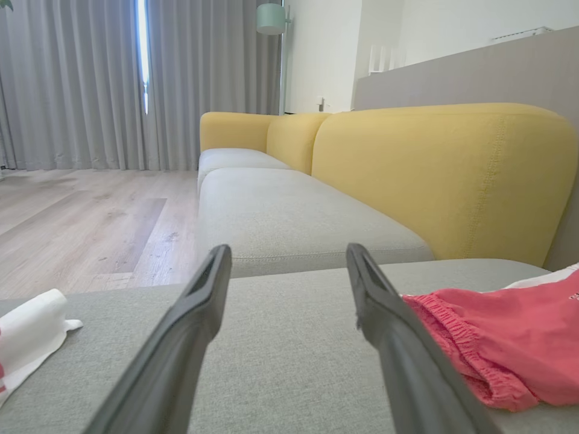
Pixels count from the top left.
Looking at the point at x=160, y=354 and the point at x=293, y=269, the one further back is the point at x=293, y=269.
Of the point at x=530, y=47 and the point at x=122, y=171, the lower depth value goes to the point at x=530, y=47.
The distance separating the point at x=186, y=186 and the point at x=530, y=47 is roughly 248.5 cm.
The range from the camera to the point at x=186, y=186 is 270.0 cm.
